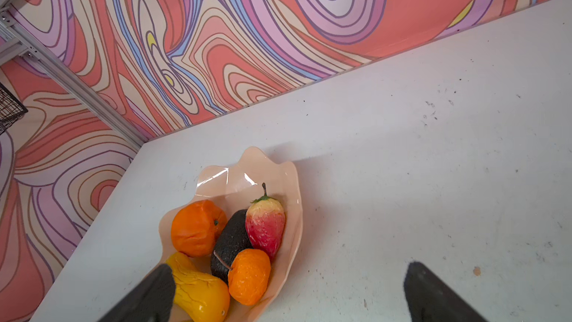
If rows were numbered upward starting from the bottom edge, which of the yellow gourd at pixel column 202, row 296 or the large orange at pixel column 200, row 219 would be in a higher-numbered row? Answer in JSON. -> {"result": "the large orange"}
The large orange at pixel column 200, row 219 should sit in the middle of the final image. Adding canvas is not allowed, only trimming: which side, left or right? Answer in JSON. -> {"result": "right"}
Which side edge of the frame is the large orange at pixel column 200, row 219 farthest from: right or left? Answer in JSON. -> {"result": "right"}
